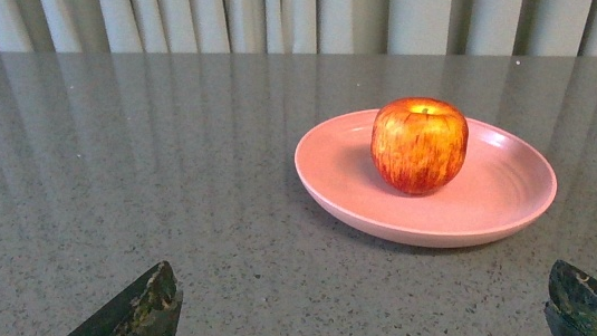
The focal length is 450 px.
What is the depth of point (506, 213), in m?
0.315
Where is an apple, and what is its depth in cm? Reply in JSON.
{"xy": [417, 145], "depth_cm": 30.4}
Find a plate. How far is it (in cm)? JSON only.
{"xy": [492, 207], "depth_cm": 32.8}
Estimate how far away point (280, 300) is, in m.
0.254
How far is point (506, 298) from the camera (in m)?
0.257
